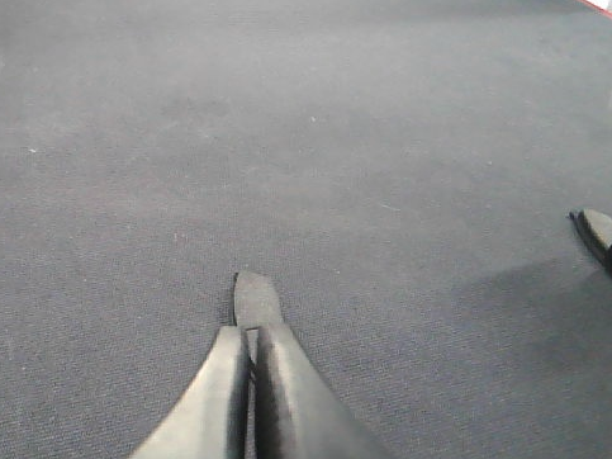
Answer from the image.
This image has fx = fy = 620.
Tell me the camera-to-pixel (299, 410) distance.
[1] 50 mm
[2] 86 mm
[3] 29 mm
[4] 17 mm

[2] 86 mm

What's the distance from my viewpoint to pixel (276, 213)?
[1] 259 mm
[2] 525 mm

[2] 525 mm

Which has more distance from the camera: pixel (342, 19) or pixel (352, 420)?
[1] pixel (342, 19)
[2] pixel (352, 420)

[1] pixel (342, 19)

